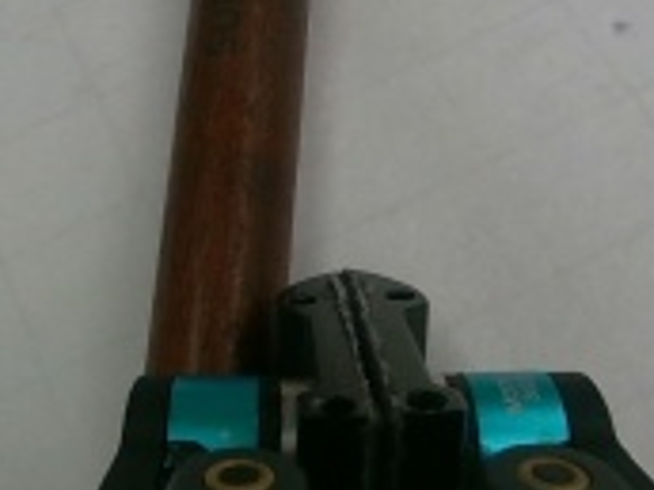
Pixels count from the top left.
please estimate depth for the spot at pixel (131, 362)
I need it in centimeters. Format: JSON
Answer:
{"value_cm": 11.3}
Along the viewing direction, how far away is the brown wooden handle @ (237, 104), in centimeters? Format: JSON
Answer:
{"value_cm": 9.7}
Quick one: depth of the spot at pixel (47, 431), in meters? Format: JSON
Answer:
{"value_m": 0.110}
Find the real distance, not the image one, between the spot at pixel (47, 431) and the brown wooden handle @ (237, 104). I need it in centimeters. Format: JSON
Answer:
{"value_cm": 5.2}
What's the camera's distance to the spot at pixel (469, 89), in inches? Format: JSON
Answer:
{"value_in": 5.0}
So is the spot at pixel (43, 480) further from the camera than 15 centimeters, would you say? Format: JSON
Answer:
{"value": false}
